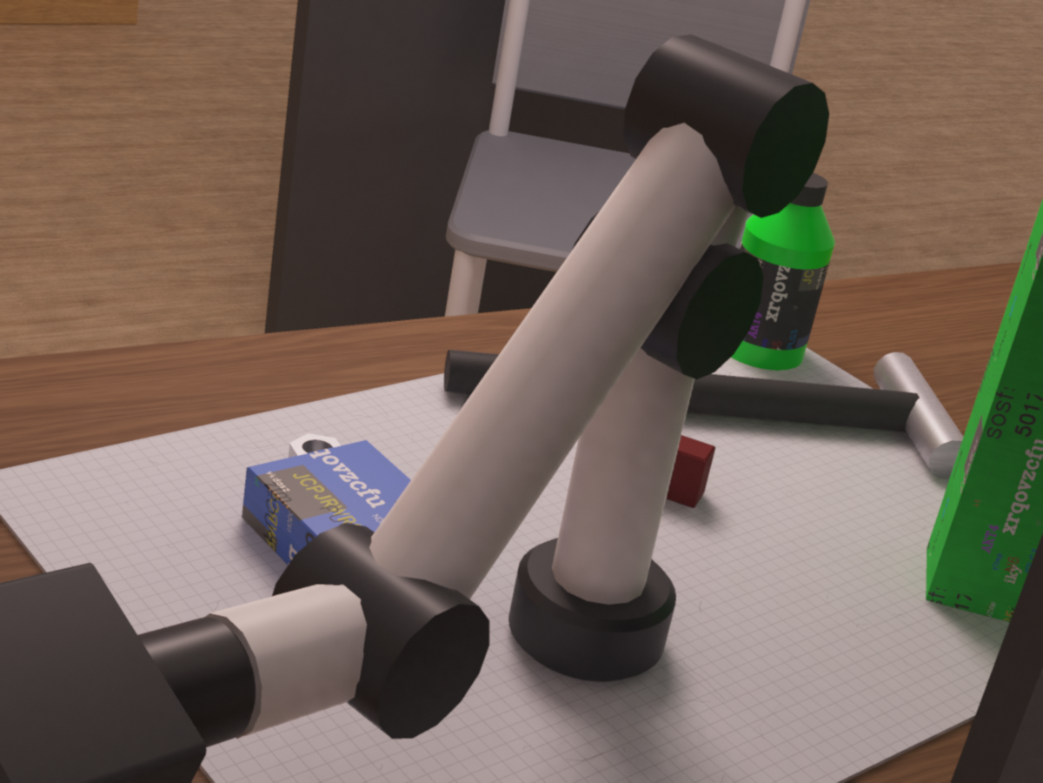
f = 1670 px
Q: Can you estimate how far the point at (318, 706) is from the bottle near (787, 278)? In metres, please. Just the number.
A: 0.55
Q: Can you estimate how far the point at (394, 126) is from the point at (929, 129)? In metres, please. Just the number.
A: 2.31
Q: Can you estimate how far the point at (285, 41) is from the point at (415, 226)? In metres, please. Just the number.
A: 1.74
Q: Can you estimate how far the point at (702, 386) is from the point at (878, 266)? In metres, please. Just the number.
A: 2.58
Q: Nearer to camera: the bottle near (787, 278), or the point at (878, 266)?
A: bottle near (787, 278)
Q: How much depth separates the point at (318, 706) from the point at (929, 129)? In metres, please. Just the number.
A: 3.81
